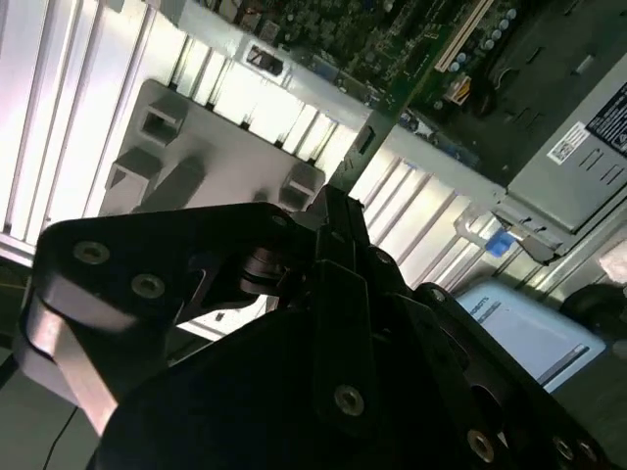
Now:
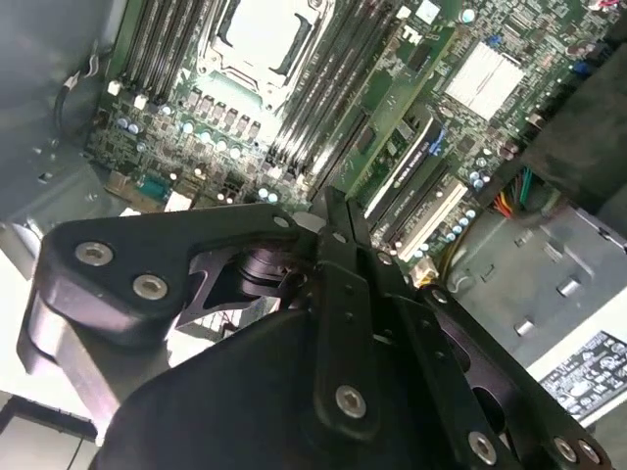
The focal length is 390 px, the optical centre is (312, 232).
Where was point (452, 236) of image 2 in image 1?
[490, 43]
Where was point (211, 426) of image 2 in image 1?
on the gripper
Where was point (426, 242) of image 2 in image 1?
[463, 51]
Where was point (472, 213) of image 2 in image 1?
[513, 13]
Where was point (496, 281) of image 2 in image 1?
[544, 56]
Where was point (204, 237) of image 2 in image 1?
on the gripper
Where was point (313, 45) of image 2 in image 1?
out of view
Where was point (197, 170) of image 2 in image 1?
out of view
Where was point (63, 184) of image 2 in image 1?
out of view
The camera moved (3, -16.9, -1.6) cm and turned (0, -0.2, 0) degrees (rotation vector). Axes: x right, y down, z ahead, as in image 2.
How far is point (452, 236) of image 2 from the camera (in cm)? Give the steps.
Same point in image 1: (490, 43)
Lens distortion: small
Corrected for the turn = (490, 43) rotated by (0, 0.2, 0) degrees = (492, 43)
Disparity in y = 43 - 236 = -193 px
Pixels from centre = 43 - 232 = -189 px
Depth = (focal length × move down - pixels from centre × move ahead) / disparity = (390 × (-16.9) - (-189) × (-1.6)) / (-193) = (-6591 - 302.4) / (-193) = -6893.4 / (-193) = 35.7 cm
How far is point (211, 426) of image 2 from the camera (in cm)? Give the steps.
Same point in image 1: it moves with the camera, so can't triangulate
Depth by eye ≈ 5.7 cm
